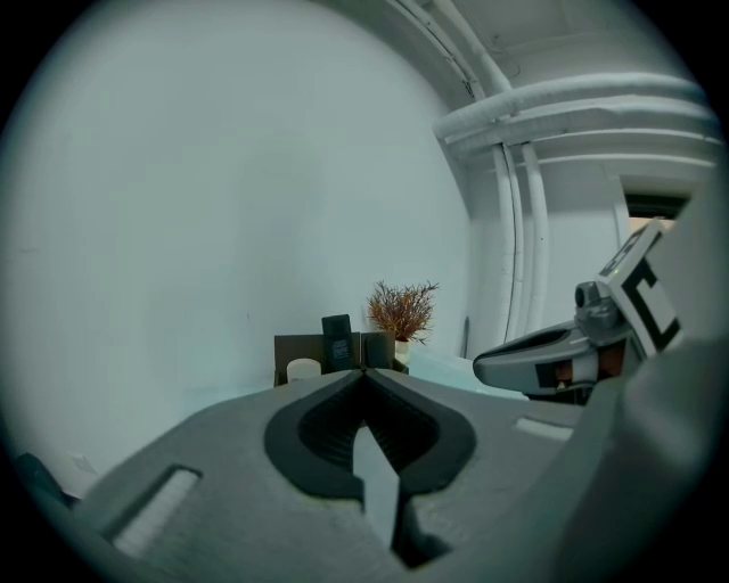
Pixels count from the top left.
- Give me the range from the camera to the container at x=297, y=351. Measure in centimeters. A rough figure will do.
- Its depth is about 28 centimeters.
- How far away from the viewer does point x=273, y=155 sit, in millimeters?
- About 362 millimeters.
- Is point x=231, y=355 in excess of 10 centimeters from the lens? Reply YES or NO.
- YES.
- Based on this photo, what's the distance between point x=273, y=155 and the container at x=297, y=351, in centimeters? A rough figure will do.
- 49 centimeters or so.
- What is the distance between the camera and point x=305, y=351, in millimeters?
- That's 286 millimeters.
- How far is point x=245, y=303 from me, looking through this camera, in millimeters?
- Maybe 365 millimeters.
